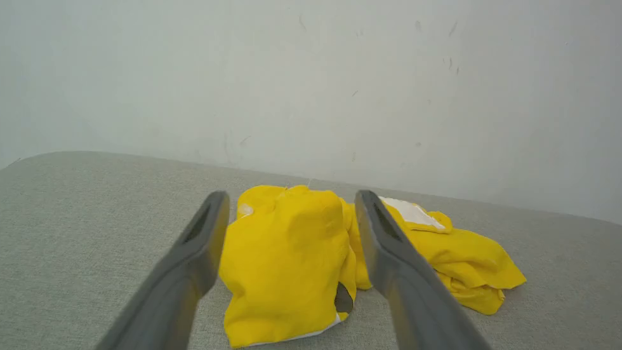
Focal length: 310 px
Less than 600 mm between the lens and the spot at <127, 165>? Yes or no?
Yes.

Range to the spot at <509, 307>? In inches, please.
11.8 in.

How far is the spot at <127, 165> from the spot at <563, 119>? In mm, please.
809 mm.

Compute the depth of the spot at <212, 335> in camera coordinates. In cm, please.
22.6 cm.

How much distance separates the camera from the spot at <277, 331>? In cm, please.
21.5 cm.

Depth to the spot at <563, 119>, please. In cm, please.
63.3 cm.

